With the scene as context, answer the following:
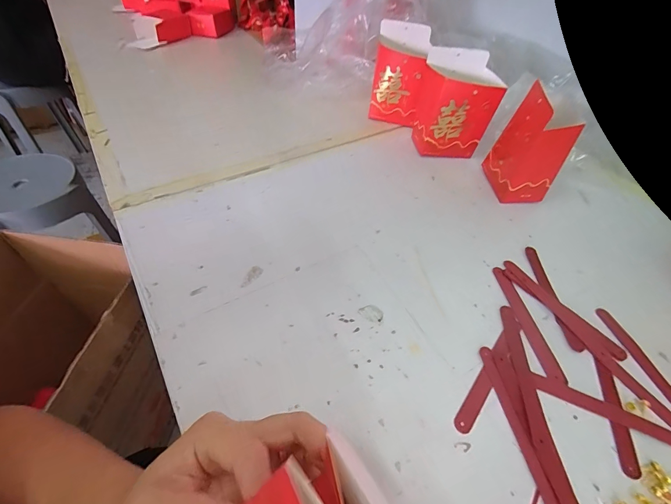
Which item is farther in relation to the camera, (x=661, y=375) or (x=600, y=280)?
(x=600, y=280)

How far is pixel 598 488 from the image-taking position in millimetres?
249

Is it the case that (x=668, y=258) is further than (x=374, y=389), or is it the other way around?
(x=668, y=258)

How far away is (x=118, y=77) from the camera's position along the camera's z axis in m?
0.858

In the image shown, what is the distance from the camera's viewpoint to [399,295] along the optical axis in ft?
1.158

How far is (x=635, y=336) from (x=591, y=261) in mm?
98

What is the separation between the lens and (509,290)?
14.34 inches

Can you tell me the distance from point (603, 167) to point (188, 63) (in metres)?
0.890

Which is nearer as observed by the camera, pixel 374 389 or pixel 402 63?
pixel 374 389

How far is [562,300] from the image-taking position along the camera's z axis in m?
0.359

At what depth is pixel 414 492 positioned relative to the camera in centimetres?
24.1

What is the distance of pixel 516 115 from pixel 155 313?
0.491 metres

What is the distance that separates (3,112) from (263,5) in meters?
1.157

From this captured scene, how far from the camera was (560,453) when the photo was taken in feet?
0.859

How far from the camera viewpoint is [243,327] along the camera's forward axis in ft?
1.039

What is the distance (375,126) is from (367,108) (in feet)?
0.141

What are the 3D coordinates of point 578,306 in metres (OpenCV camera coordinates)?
(0.261, 0.058, 0.355)

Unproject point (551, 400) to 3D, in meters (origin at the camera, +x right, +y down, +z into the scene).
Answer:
(0.188, 0.130, 0.288)

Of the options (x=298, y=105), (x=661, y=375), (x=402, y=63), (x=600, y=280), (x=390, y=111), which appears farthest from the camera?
(x=298, y=105)

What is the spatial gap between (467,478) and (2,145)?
216.4 cm

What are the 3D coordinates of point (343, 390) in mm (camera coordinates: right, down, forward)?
(7, 119, 284)

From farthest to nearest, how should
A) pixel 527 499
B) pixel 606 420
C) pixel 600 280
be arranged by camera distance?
pixel 600 280 > pixel 606 420 > pixel 527 499

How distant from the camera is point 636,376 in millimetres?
308
